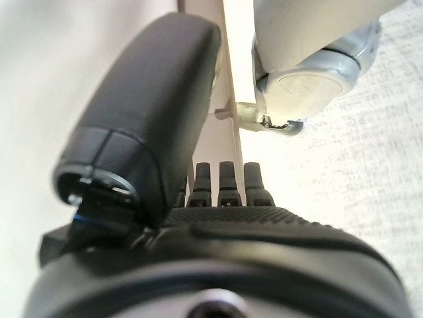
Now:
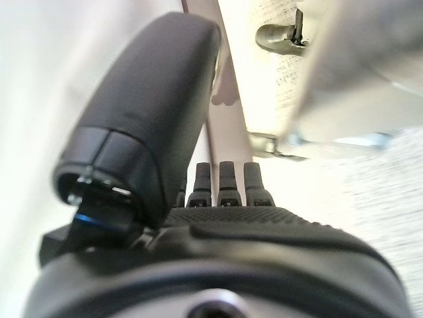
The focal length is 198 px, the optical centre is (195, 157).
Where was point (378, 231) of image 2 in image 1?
[373, 216]
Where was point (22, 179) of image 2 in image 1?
out of view
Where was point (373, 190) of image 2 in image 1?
[369, 171]
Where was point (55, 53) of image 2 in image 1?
out of view
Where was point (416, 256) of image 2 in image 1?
[413, 246]
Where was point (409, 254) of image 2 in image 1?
[406, 243]
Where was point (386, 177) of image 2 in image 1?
[385, 158]
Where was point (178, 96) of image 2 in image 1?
on the gripper
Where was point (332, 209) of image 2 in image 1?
[324, 190]
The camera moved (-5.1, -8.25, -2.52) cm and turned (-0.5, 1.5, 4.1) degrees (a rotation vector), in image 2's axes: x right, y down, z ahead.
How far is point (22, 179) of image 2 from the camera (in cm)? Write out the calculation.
In image 1: out of view, so can't triangulate
Estimated depth ~ 25.2 cm
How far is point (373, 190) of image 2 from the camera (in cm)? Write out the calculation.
In image 1: (369, 171)
Lens distortion: small
With the camera's turn undone = (369, 171) rotated by (0.5, -1.5, -4.1) degrees = (360, 157)
Disparity in y = 157 - 190 = -33 px
Pixels from centre = 157 - 157 = 0 px
Depth = (focal length * move down - pixels from centre * move ahead) / disparity = (198 * (-8.25) - 0 * (-2.52)) / (-33) = (-1633.5 - 0) / (-33) = -1633.5 / (-33) = 49.5 cm
